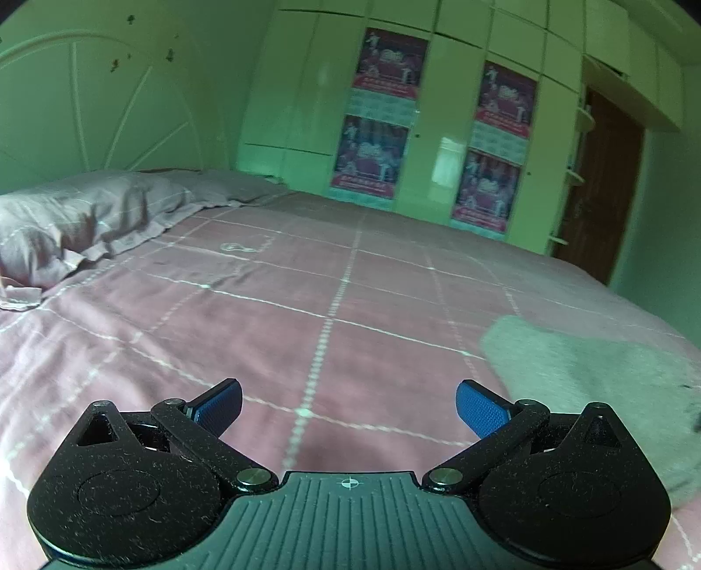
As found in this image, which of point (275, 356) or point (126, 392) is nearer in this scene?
point (126, 392)

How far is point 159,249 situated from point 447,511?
1.738ft

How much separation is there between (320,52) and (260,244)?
66.97 inches

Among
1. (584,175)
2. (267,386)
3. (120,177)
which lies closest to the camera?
(267,386)

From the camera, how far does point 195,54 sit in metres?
0.913

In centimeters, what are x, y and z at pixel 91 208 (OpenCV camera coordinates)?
(-43.7, -16.5, 41.1)

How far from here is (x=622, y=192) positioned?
2.118 m

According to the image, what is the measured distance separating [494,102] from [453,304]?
1830 mm

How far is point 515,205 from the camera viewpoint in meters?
1.863

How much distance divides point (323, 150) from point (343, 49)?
66.7cm

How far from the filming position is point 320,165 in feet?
5.992

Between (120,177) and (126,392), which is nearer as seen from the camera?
(126,392)

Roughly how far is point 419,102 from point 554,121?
933 millimetres

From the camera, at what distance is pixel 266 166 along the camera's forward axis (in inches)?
72.01

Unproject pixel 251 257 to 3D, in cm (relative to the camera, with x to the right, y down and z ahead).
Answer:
(-15.4, -7.7, 49.5)

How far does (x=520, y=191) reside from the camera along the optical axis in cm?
182.5

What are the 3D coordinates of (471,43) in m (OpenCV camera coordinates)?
(0.742, -1.616, 1.454)

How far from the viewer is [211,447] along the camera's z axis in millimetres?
72

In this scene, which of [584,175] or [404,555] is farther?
[584,175]

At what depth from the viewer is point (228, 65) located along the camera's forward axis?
1.211m

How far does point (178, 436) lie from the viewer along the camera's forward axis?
74mm

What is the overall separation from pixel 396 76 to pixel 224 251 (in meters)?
1.730

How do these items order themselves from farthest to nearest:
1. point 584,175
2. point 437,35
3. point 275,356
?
point 584,175 > point 437,35 > point 275,356
